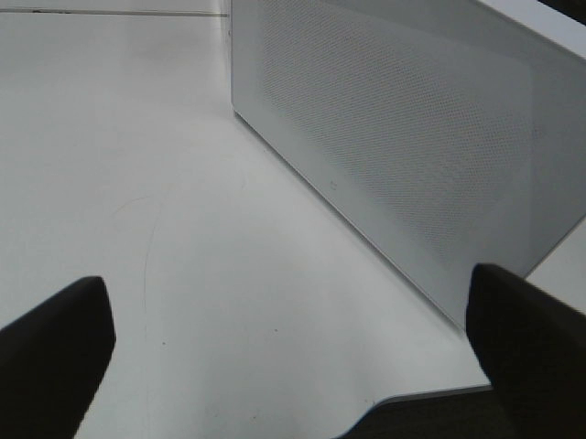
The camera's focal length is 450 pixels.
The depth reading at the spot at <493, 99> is 26.4 cm.
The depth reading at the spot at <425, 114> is 30.8 cm.
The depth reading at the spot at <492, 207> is 29.7 cm.
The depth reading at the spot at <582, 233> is 46.4 cm.
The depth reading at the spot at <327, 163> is 43.6 cm.
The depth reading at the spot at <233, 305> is 38.6 cm.
